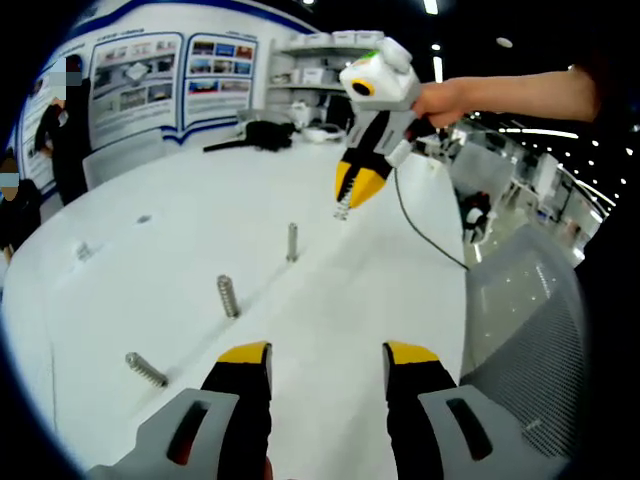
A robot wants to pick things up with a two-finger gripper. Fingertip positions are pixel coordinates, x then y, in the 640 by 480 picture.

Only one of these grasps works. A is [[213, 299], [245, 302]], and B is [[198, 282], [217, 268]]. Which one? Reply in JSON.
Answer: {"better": "A", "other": "misses"}

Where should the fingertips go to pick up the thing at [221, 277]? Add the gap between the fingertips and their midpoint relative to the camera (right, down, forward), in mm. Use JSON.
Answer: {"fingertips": [[212, 304], [245, 294]], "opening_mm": 37, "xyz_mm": [-98, 57, 200]}

